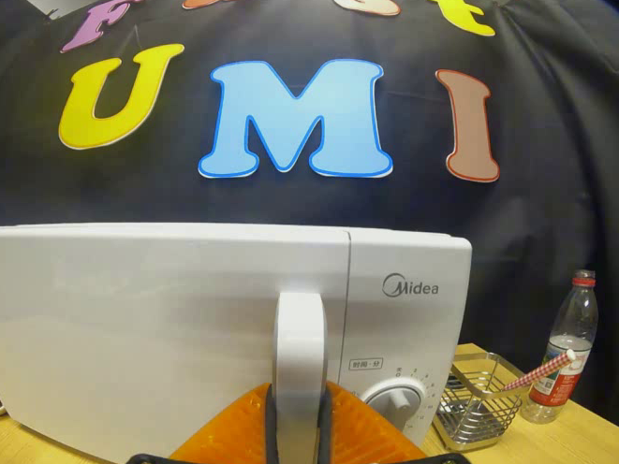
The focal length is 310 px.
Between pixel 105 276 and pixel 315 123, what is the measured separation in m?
0.486

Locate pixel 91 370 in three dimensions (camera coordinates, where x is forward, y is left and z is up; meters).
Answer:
(0.128, 0.129, -0.089)

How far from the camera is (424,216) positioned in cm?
54.0

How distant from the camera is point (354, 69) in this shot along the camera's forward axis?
21.32 inches

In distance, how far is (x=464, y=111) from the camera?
0.556 m

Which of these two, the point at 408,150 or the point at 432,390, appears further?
the point at 408,150

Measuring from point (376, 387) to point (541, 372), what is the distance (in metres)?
0.197

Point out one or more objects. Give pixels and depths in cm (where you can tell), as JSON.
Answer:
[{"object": "white microwave", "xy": [178, 330], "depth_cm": 13.4}, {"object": "bottle", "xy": [567, 345]}, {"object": "wire basket", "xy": [478, 400]}, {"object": "upright door handle", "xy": [301, 358], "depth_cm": 11.0}]

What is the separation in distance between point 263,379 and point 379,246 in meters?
0.095

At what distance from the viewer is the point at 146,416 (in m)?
0.130

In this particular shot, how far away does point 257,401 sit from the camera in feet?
0.362

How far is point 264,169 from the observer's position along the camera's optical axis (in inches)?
20.63

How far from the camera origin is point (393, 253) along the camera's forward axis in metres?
0.144

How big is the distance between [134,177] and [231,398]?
0.527 m

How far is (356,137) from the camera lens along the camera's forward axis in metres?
0.533

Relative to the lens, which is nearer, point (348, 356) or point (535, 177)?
point (348, 356)

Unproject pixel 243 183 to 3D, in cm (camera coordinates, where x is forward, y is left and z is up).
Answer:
(52.2, 11.5, 9.8)
